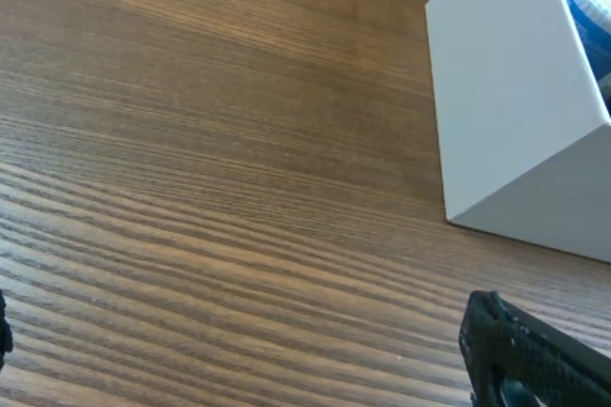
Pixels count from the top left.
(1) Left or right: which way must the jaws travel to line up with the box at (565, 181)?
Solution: right
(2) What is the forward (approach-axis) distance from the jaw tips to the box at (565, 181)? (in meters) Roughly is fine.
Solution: 0.11
